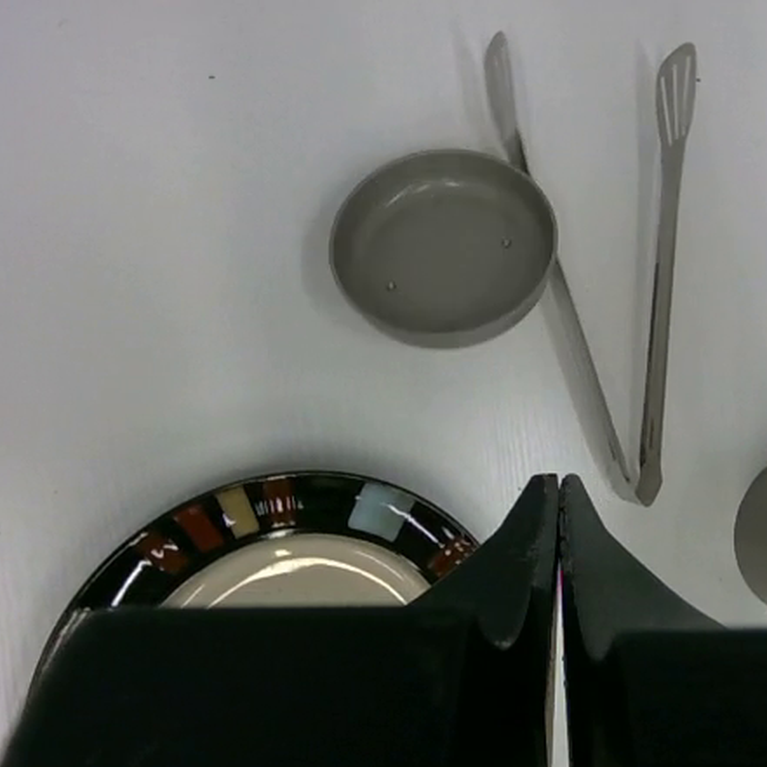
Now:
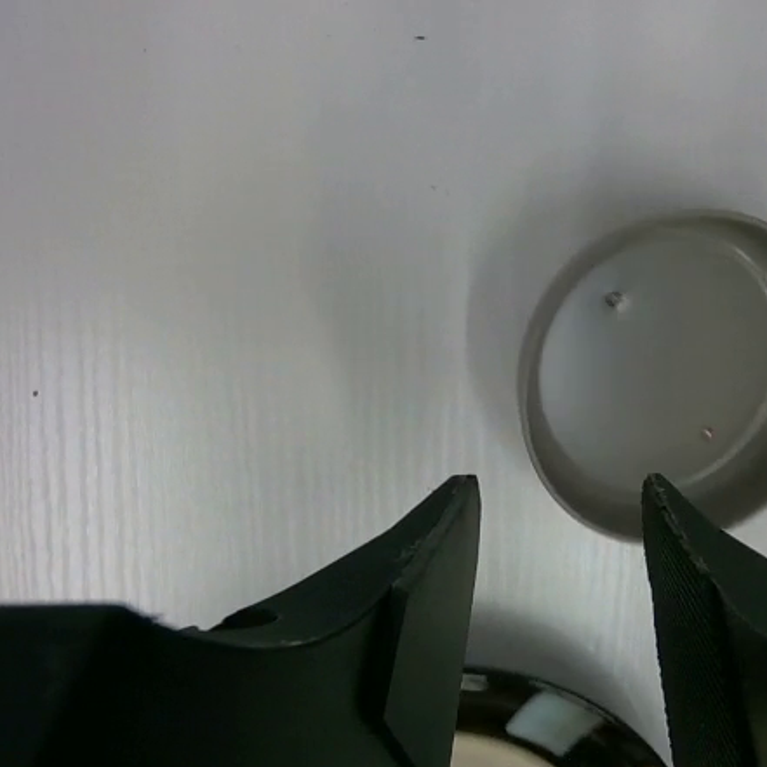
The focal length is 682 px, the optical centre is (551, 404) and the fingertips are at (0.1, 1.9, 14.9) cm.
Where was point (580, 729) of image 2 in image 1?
[400, 511]
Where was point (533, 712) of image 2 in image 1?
[364, 502]
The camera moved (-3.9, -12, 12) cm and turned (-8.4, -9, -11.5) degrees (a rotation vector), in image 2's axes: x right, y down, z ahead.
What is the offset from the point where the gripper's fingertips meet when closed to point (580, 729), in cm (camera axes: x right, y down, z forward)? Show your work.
Match in image 1: (400, 511)
Lens distortion: small
Corrected for the turn = (400, 511) rotated by (8.4, 9, 11.5) degrees = (502, 389)
Parallax in y = 389 − 729 = -340 px
Pixels from centre = 389 − 404 = -15 px
Depth = (focal length × move down − pixels from centre × move ahead) ÷ parallax = (682 × (-12) − (-15) × 12) ÷ (-340) = (-8184 − (-180)) ÷ (-340) = -8004 ÷ (-340) = 23.5 cm
Right of the camera = (x − centre x) × depth ÷ focal length = (580 − 551) × 23.5 ÷ 682 = 1.0 cm
Down from the camera = (y − centre y) × depth ÷ focal length = (729 − 404) × 23.5 ÷ 682 = 11.2 cm
Offset = (right, down, depth) − fingertips = (1.0, 11.2, 23.5) − (0.1, 1.9, 14.9) = (0.9, 9.3, 8.6) cm
Between the fingers? no
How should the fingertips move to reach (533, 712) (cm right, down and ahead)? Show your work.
Match in image 1: (364, 502)
Lens distortion: small
Corrected for the turn = (364, 502) rotated by (8.4, 9, 11.5) degrees = (470, 373)
Parallax in y = 373 − 712 = -339 px
Pixels from centre = 373 − 404 = -31 px
Depth = (focal length × move down − pixels from centre × move ahead) ÷ parallax = (682 × (-12) − (-31) × 12) ÷ (-339) = (-8184 − (-372)) ÷ (-339) = -7812 ÷ (-339) = 23.0 cm
Right of the camera = (x − centre x) × depth ÷ focal length = (533 − 551) × 23.0 ÷ 682 = -0.6 cm
Down from the camera = (y − centre y) × depth ÷ focal length = (712 − 404) × 23.0 ÷ 682 = 10.4 cm
Offset = (right, down, depth) − fingertips = (-0.6, 10.4, 23.0) − (0.1, 1.9, 14.9) = (-0.7, 8.5, 8.1) cm
Between the fingers? no
